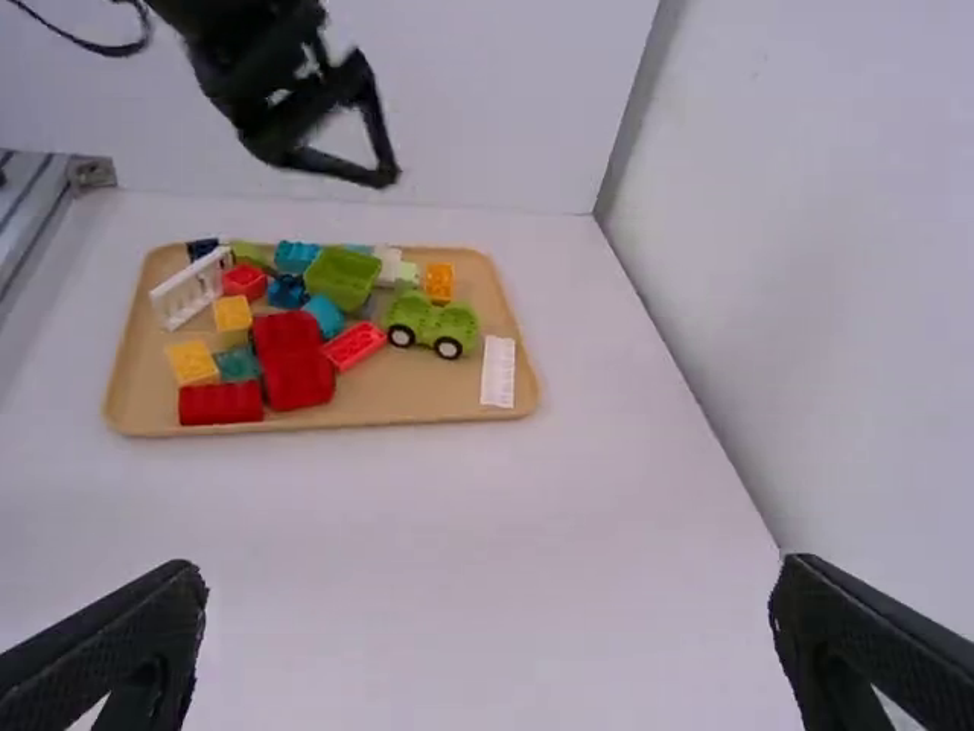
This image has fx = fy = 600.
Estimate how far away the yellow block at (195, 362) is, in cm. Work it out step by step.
Actual size ≈ 3.3 cm
Edges: (173, 368), (212, 358)
Size in pixels = √((212 − 173)² + (368 − 358)²) = 40 px
Depth = focal length × actual size / size in pixels = 600 × 3.3 / 40 = 49.5 cm
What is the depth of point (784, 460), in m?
0.547
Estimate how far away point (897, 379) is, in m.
0.440
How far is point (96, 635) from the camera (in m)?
0.070
